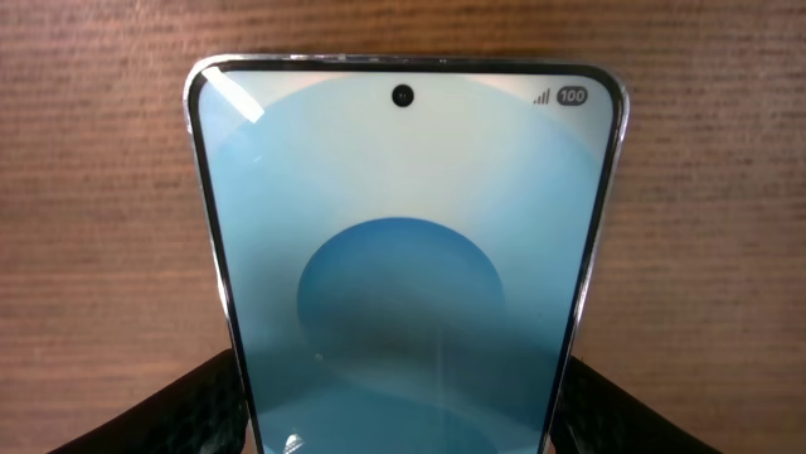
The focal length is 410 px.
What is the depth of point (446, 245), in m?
0.074
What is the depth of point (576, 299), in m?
0.078
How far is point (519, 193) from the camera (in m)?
0.070
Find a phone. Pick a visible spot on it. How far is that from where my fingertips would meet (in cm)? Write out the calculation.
Where the fingertips would meet: at (399, 373), depth ≈ 9.5 cm
Phone: at (407, 172), depth ≈ 6.8 cm
Forward = object depth − fingertip depth = 6.8 − 9.5 = -2.7 cm
Right of the fingertips ≈ 0.2 cm
Down from the fingertips ≈ -4.3 cm
Distance = √(forward² + right² + down²) = √((-2.7)² + 0.2² + (-4.3)²) = 5.1 cm
